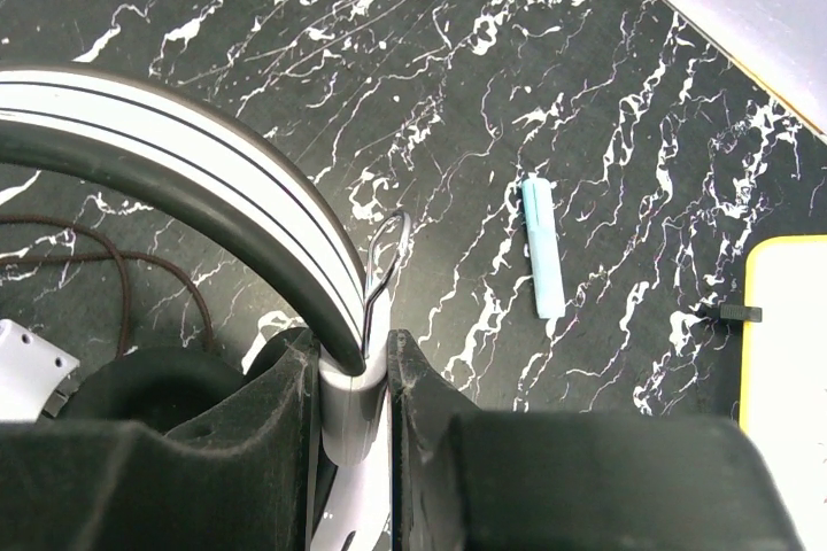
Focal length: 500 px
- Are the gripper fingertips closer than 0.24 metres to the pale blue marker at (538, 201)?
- No.
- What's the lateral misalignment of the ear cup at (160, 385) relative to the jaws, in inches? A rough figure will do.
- 3 inches left.
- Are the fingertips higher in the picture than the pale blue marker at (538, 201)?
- No.
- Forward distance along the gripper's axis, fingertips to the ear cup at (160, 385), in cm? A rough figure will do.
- 2 centimetres.
